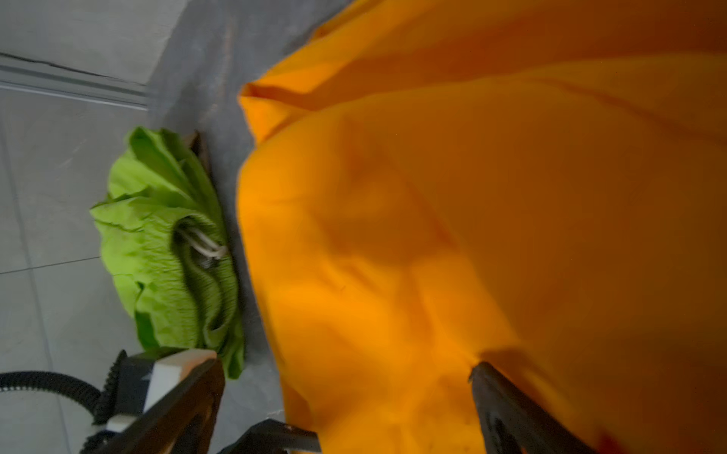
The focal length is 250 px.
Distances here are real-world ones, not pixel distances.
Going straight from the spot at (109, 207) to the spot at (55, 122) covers 9.7 in.
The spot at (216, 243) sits 10.5 in from the camera.
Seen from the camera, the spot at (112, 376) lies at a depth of 6.1 in.
